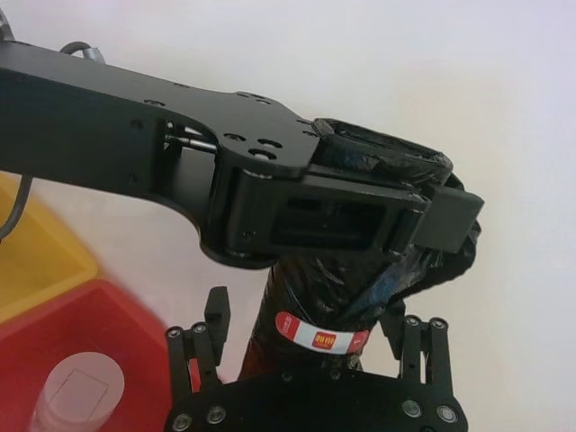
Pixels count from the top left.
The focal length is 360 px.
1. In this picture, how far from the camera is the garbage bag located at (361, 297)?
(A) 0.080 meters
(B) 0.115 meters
B
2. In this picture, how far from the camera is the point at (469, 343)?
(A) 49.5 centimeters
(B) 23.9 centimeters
B
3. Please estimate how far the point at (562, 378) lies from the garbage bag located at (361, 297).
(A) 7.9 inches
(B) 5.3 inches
A
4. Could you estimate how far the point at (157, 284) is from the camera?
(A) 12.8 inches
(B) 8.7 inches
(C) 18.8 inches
A
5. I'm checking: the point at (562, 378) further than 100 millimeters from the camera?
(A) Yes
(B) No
A
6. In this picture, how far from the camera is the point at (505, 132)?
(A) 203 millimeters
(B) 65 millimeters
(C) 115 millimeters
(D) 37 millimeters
A
